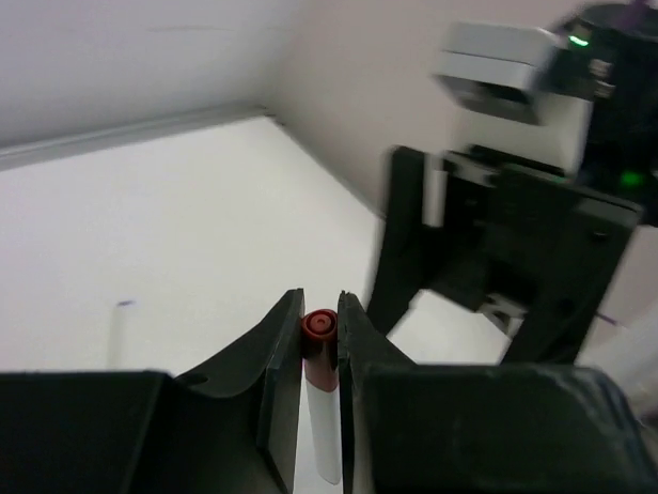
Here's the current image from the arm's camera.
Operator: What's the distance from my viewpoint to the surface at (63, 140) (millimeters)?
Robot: 616 mm
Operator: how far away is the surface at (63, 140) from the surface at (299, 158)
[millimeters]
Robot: 430 mm
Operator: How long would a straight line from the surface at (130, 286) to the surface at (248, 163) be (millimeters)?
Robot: 364 mm
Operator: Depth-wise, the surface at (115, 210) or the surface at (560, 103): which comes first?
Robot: the surface at (560, 103)
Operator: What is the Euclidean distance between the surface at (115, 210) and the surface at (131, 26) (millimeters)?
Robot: 272 mm
